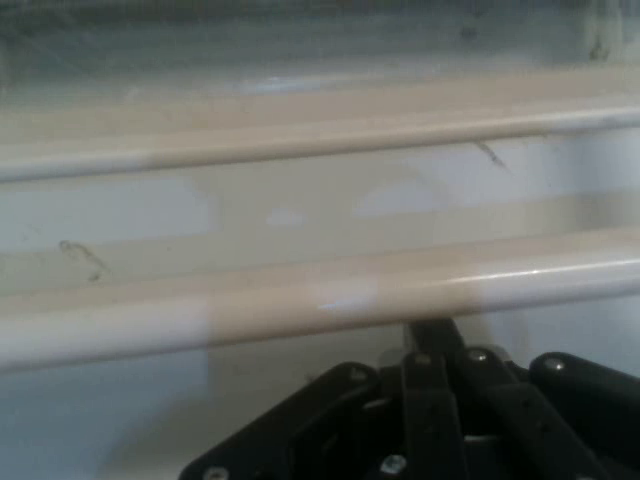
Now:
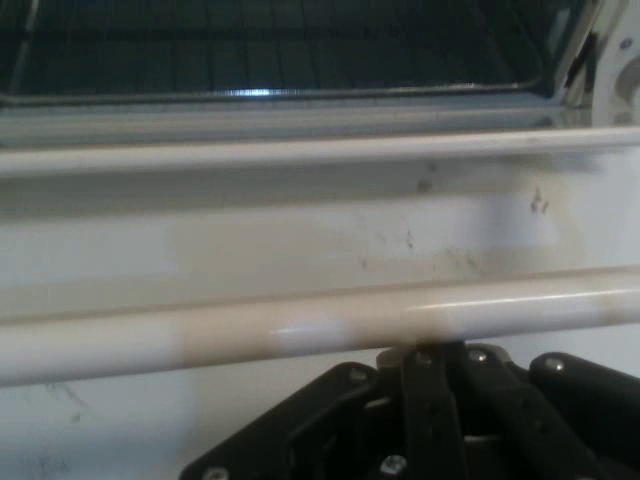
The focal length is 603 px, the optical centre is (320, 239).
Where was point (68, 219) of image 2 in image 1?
[73, 80]
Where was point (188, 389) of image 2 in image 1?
[212, 251]
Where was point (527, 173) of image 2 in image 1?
[584, 17]
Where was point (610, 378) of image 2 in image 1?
on the gripper
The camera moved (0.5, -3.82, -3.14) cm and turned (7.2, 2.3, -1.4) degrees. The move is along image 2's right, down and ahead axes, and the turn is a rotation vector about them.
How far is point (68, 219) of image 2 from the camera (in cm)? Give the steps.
Same point in image 1: (73, 80)
Lens distortion: small
Corrected for the turn = (73, 80) rotated by (-7.2, -2.3, 1.4) degrees = (54, 151)
Disparity in y = 151 − 219 = -68 px
Pixels from centre = 151 − 239 = -88 px
Depth = (focal length × move down − pixels from centre × move ahead) ÷ disparity = (603 × (-3.82) − (-88) × (-3.14)) ÷ (-68) = (-2303.46 − 276.32) ÷ (-68) = -2579.78 ÷ (-68) = 37.9 cm
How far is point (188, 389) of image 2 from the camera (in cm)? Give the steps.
Same point in image 1: (212, 251)
Lens distortion: small
Corrected for the turn = (212, 251) rotated by (-7.2, -2.3, 1.4) degrees = (184, 325)
Disparity in y = 325 − 389 = -64 px
Pixels from centre = 325 − 239 = 86 px
Depth = (focal length × move down − pixels from centre × move ahead) ÷ disparity = (603 × (-3.82) − 86 × (-3.14)) ÷ (-64) = (-2303.46 − (-270.04)) ÷ (-64) = -2033.42 ÷ (-64) = 31.8 cm
